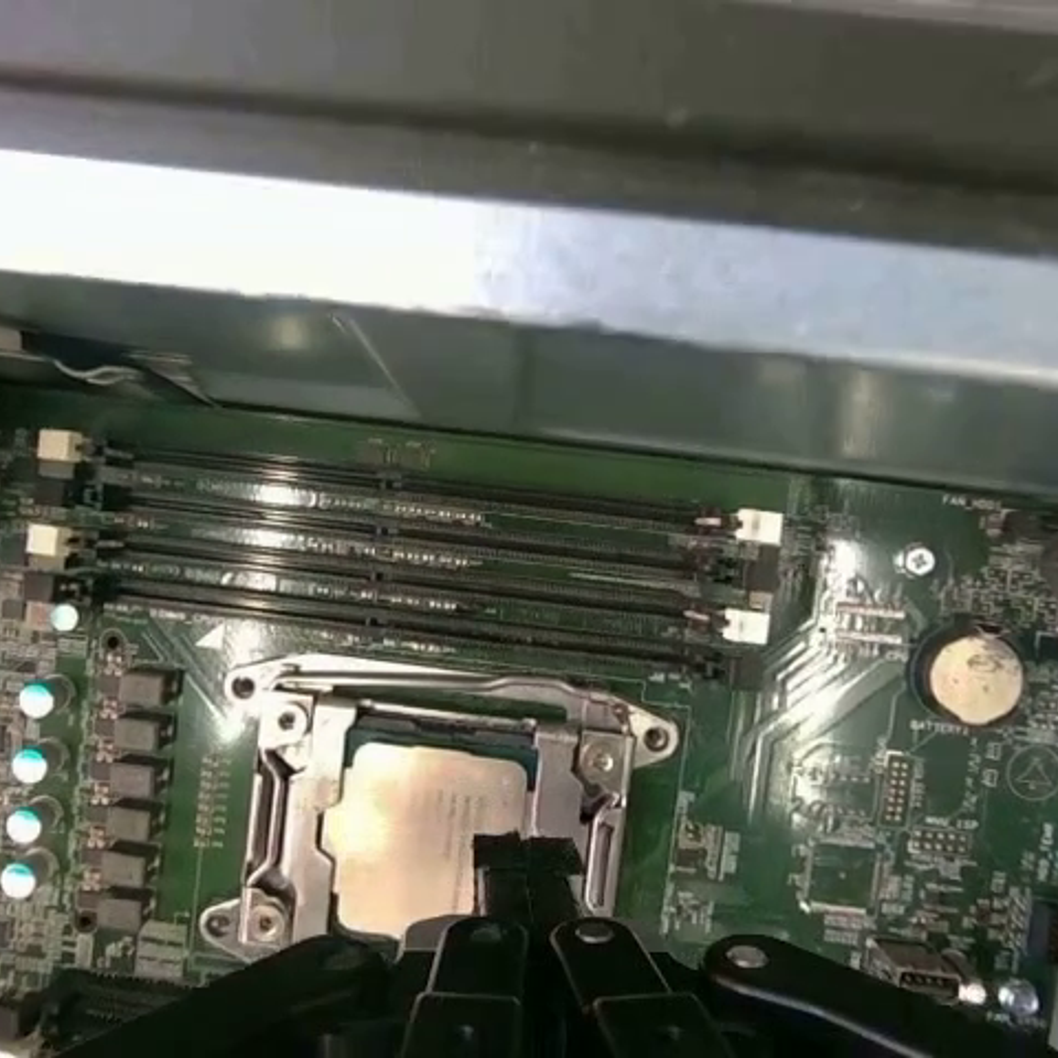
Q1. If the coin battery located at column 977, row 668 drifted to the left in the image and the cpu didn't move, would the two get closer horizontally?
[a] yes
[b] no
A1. a

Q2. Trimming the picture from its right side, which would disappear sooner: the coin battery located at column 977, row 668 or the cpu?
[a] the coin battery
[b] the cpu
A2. a

